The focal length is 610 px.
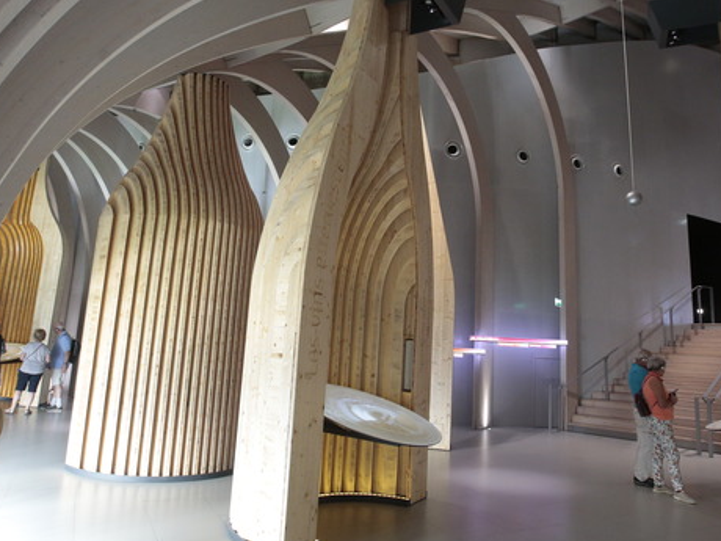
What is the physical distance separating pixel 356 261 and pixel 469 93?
834 centimetres

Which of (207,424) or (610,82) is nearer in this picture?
(207,424)

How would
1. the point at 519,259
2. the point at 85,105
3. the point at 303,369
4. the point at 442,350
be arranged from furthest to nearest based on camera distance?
the point at 519,259 > the point at 442,350 > the point at 85,105 > the point at 303,369

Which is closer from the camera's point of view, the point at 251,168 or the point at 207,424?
the point at 207,424

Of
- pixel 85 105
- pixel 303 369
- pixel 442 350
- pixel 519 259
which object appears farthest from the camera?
pixel 519 259

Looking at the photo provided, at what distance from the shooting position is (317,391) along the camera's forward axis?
178 inches

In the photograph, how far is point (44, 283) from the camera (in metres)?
12.8

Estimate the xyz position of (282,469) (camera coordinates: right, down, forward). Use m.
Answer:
(-0.54, 1.37, 4.28)

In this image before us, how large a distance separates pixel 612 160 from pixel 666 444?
8.40 meters

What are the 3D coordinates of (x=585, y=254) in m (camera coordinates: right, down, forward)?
(4.84, -0.35, 13.11)

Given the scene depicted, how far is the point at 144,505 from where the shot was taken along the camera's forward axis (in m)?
5.66

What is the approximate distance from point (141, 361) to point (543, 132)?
10.1 m

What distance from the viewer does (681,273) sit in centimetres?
1368

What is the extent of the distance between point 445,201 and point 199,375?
7.37m

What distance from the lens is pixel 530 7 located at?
10134 millimetres

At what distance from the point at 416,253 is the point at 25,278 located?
11.0 meters

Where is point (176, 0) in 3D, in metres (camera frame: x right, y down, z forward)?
(-1.55, -2.27, 5.04)

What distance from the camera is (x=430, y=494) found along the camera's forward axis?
6475 mm

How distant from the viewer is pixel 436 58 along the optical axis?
1089 cm

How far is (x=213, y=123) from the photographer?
25.1 feet

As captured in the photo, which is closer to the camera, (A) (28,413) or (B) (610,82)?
(A) (28,413)

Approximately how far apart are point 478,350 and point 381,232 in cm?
618

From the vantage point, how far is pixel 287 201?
4.89 meters
